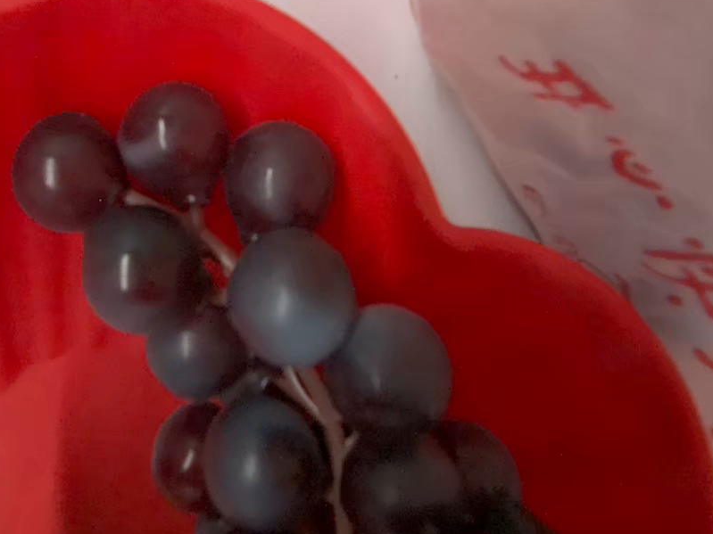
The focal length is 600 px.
**How much distance separates the camera from the spot at pixel (15,490)? Give it in meters. Leave out the unit.**
0.116

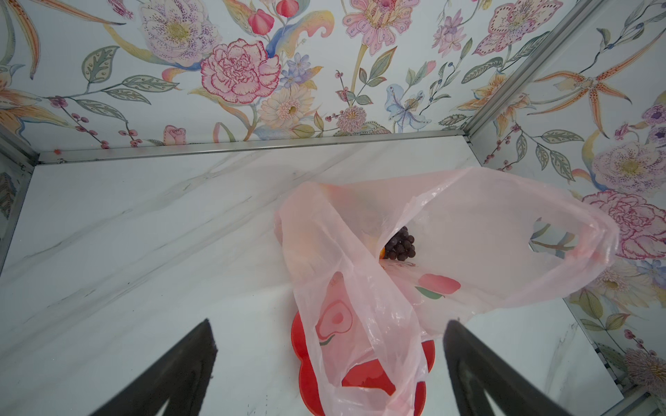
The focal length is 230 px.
**How much distance separates the camera from the spot at pixel (375,21)? Give it in meters. Leave out the unit.**
0.469

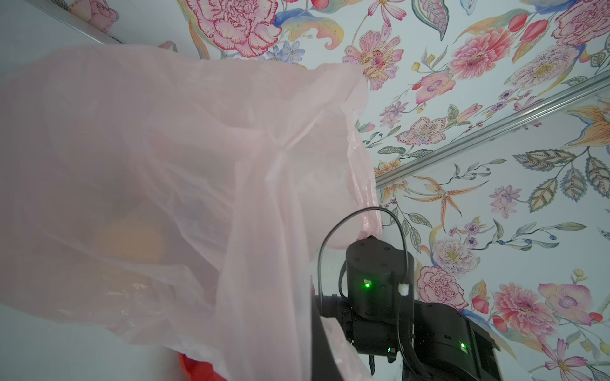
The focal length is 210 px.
**How much distance separates the camera from the spot at pixel (356,61)? Give it in meters. Leave out the unit.**
0.486

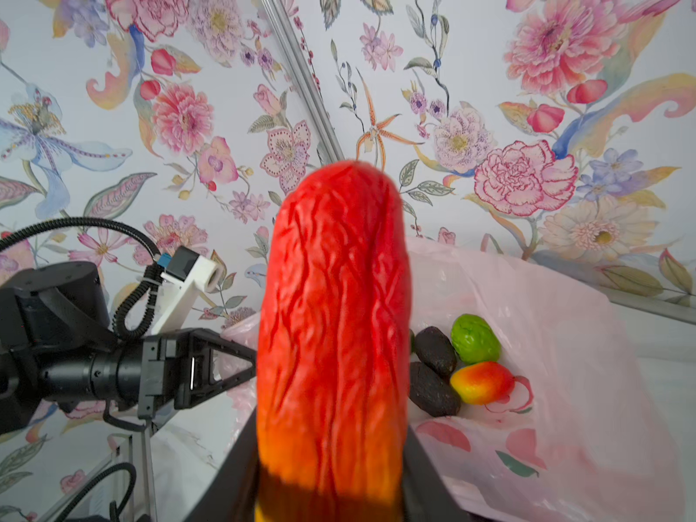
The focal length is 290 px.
**How much distance separates the camera from the spot at pixel (263,155)? Give it in meters. Leave out the unit.**
0.706

